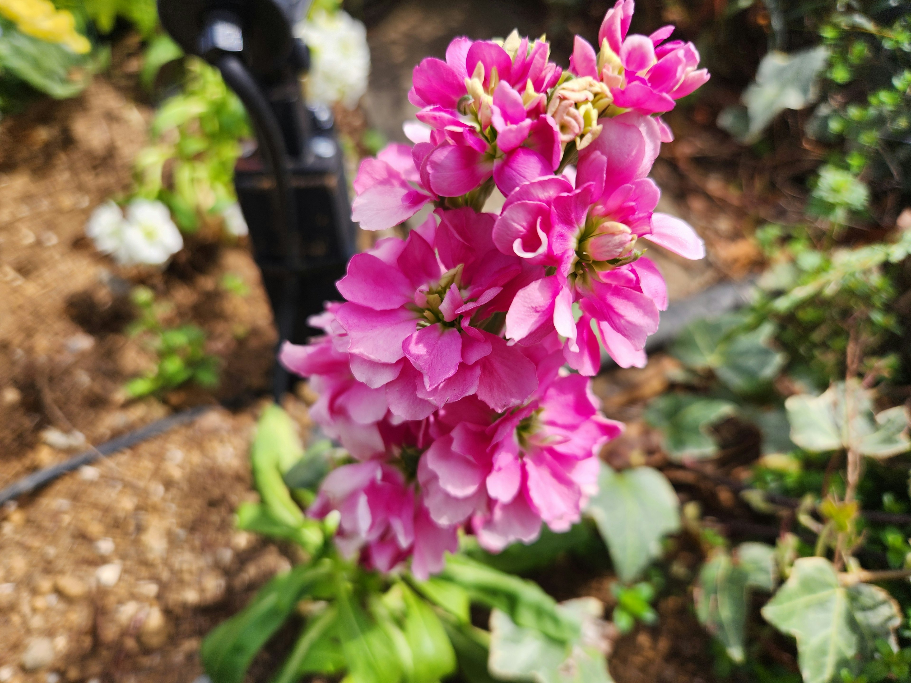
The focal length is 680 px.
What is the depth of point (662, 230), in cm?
16.4
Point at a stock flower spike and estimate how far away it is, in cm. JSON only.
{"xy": [495, 291], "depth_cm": 15.1}
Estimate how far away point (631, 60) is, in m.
0.155
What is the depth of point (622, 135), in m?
0.153
